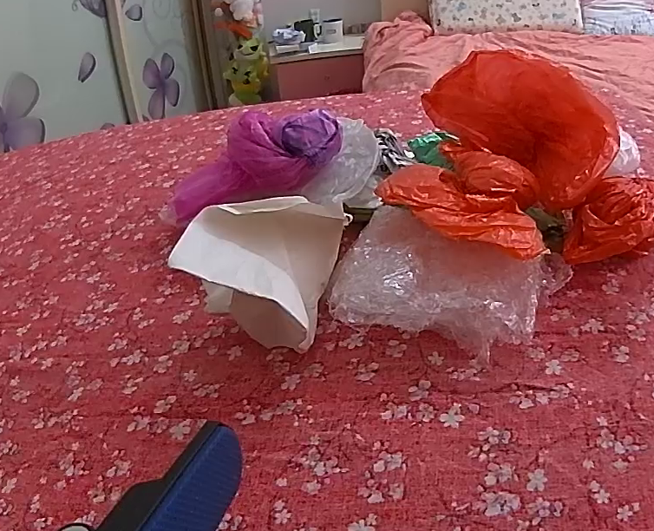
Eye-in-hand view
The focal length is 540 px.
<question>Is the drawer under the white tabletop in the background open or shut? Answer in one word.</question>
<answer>Shut</answer>
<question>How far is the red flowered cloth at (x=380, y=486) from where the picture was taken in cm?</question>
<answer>20.2 centimeters</answer>
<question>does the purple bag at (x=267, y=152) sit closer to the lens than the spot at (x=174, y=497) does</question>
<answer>No</answer>
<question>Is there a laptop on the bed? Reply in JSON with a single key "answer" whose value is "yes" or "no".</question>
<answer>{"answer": "no"}</answer>
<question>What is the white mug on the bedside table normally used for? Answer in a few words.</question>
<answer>Holding drinks</answer>
